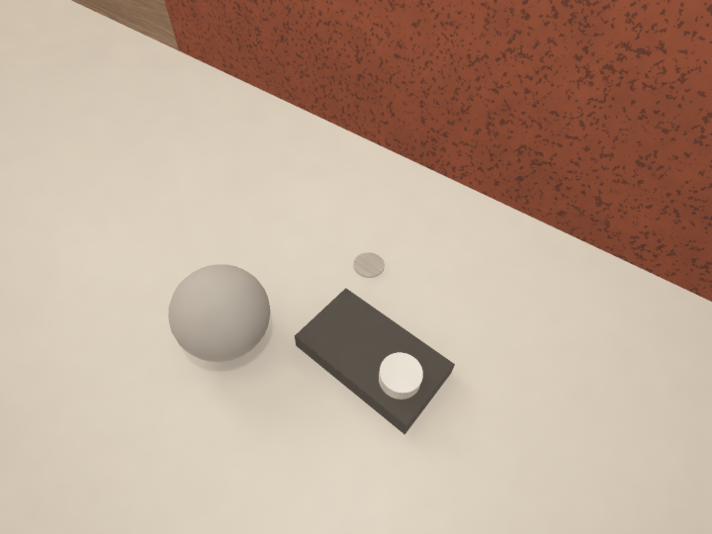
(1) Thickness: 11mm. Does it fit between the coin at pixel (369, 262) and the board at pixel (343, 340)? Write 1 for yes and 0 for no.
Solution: 1
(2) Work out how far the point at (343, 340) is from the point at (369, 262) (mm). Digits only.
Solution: 74
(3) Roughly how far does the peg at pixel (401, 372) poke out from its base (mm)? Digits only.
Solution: 9
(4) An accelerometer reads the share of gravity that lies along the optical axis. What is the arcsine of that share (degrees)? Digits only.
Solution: 51
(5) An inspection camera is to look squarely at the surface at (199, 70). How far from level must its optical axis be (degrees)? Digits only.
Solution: 90
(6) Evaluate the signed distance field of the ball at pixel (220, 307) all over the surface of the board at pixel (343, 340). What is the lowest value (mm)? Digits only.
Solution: 17
